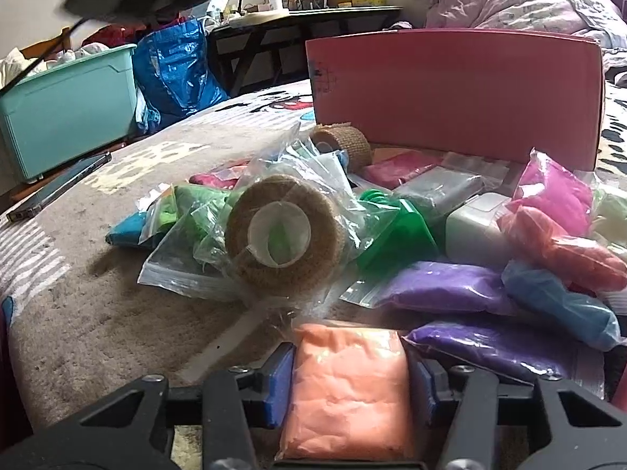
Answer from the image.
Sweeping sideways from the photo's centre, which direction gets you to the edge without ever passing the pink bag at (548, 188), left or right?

left

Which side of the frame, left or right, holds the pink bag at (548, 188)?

right

